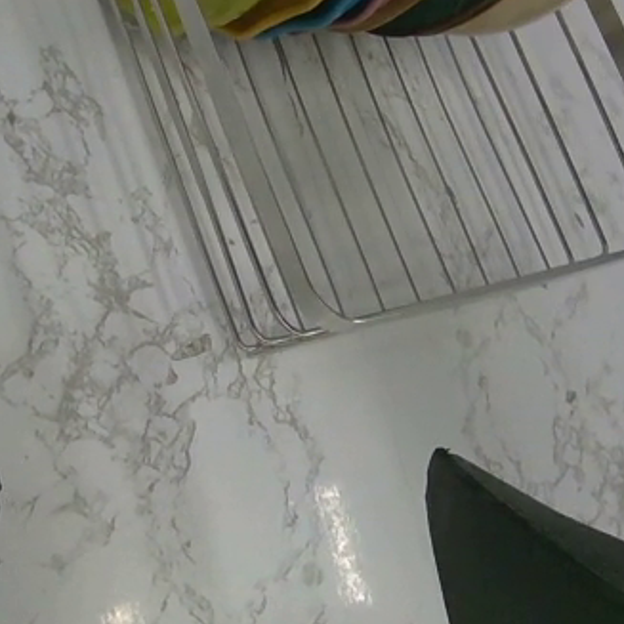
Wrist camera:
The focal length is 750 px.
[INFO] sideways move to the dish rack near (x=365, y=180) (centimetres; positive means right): +10
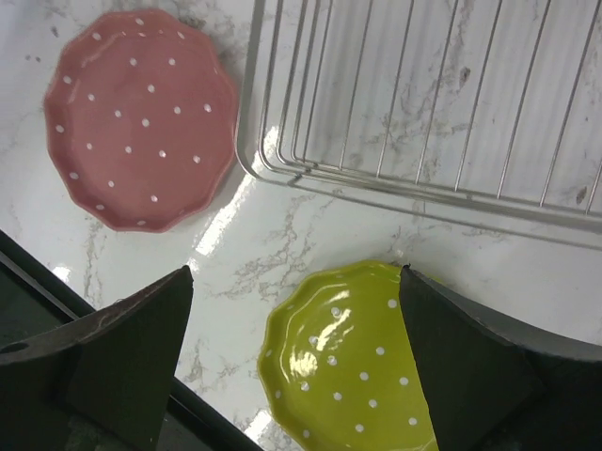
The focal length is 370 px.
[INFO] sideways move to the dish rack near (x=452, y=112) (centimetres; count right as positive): +13
